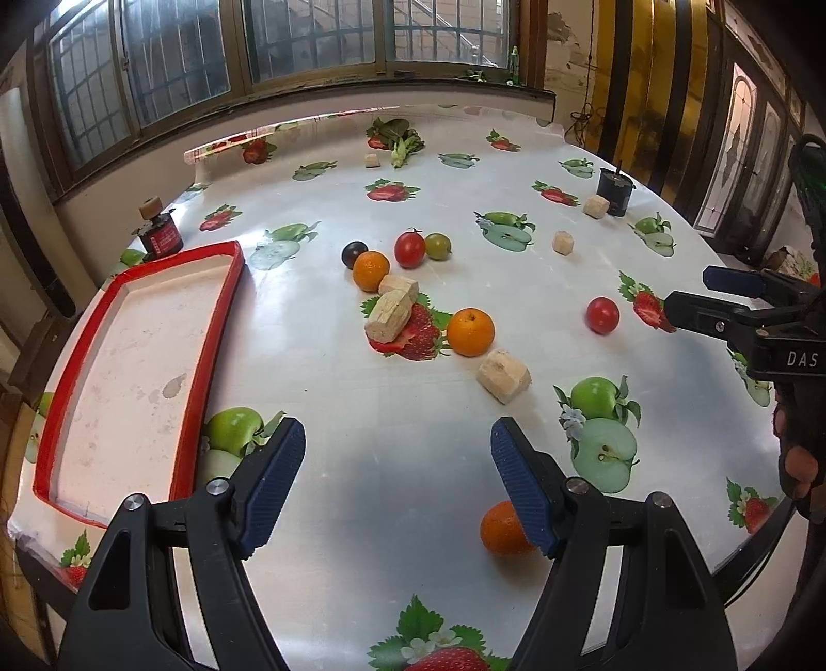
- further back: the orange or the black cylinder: the black cylinder
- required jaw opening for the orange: 36 mm
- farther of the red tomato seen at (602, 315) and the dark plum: the dark plum
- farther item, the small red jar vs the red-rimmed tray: the small red jar
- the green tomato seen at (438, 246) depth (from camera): 295 mm
